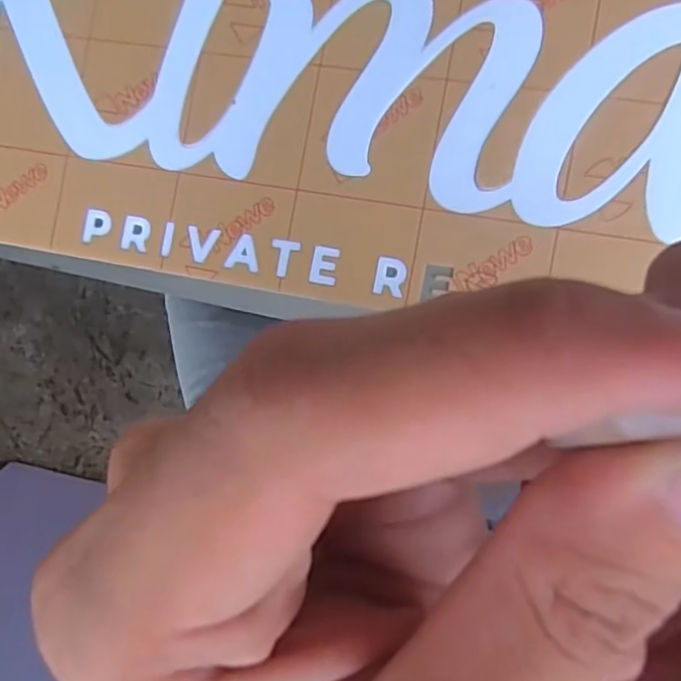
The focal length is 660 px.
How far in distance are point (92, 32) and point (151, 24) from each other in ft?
0.174

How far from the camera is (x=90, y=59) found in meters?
0.542

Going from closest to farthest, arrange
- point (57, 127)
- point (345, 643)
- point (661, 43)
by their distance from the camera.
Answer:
point (345, 643) → point (661, 43) → point (57, 127)

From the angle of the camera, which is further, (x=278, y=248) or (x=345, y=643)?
(x=278, y=248)

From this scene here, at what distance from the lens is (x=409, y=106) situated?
507 mm

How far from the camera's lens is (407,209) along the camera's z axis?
50.7 centimetres

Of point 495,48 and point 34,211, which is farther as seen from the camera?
point 34,211

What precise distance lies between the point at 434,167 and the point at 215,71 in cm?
19.5

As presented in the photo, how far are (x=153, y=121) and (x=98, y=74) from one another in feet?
0.212

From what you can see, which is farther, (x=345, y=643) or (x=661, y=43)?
(x=661, y=43)

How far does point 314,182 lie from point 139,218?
0.486 feet

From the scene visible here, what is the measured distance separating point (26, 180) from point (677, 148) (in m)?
0.513

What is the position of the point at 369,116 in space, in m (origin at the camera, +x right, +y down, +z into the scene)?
(0.022, -0.173, 0.509)

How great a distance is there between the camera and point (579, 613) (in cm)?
7.2

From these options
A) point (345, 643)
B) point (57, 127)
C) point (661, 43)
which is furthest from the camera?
point (57, 127)

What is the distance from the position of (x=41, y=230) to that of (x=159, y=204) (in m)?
0.107

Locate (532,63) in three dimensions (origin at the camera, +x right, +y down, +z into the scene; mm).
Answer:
(141, -206, 493)

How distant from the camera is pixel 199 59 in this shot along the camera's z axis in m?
0.530

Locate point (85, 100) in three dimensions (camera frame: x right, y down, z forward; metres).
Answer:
(-0.214, -0.202, 0.543)

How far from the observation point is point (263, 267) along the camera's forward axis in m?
0.521

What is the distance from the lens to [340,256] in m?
0.514

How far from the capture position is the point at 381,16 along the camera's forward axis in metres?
0.511

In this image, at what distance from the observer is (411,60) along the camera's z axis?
1.664 feet
